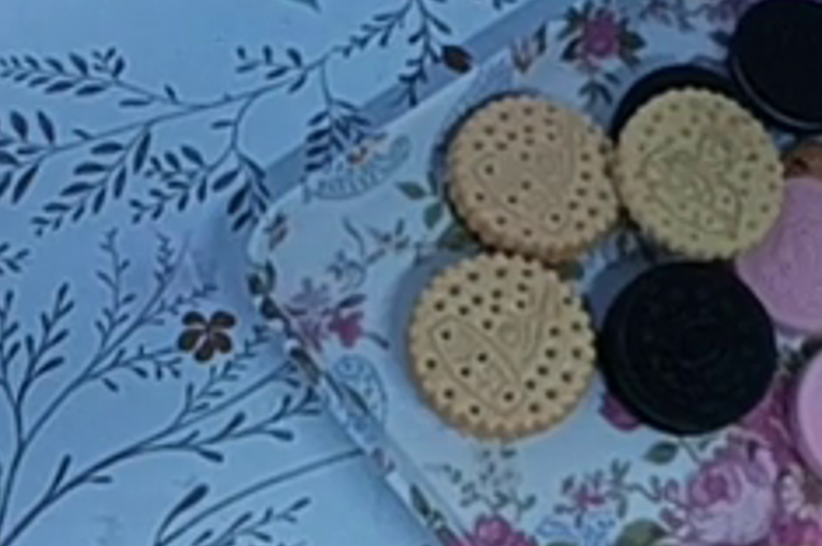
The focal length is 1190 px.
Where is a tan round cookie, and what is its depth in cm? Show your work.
Position in the image: (498, 327)
Edge pixels: (500, 257), (500, 439)
Size in pixels = 439 − 257 = 182 px
Physical size ≈ 4.7 cm
Depth = focal length × physical size / size in pixels = 1190 × 4.7 / 182 = 30.7 cm
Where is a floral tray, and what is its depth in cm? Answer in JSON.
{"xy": [543, 512], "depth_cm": 29.2}
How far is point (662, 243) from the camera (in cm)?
31.1
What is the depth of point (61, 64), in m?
0.307
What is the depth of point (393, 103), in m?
0.329
